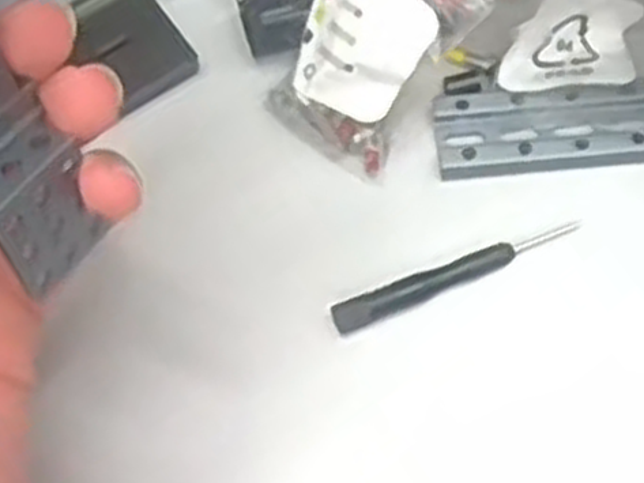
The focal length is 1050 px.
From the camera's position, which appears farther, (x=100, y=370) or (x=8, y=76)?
(x=100, y=370)

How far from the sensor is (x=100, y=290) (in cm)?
28.8

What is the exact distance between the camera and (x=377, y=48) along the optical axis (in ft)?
0.92

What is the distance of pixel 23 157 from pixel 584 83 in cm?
16.3

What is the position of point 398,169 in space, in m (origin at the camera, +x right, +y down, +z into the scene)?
(0.022, -0.021, 0.300)

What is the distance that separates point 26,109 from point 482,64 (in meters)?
0.15

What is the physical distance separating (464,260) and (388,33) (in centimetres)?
6.4

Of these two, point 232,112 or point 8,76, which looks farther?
point 232,112

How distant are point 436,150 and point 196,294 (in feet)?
0.26

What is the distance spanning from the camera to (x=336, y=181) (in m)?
0.30

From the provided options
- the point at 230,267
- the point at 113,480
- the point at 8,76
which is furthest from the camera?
the point at 230,267

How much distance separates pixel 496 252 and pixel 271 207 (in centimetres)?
6.4

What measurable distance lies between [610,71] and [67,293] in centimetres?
16.4

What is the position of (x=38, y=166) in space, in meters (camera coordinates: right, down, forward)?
(-0.054, -0.014, 0.206)

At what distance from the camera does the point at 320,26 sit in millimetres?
291

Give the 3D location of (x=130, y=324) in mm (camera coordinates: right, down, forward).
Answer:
(-51, 22, 284)

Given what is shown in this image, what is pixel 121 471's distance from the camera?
26.6 centimetres

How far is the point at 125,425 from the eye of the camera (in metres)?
0.27

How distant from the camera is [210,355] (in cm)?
28.1

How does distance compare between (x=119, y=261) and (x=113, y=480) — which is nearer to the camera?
(x=113, y=480)

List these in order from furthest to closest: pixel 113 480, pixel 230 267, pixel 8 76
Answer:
pixel 230 267 → pixel 113 480 → pixel 8 76

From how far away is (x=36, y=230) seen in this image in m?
0.21

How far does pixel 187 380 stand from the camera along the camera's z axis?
0.28m
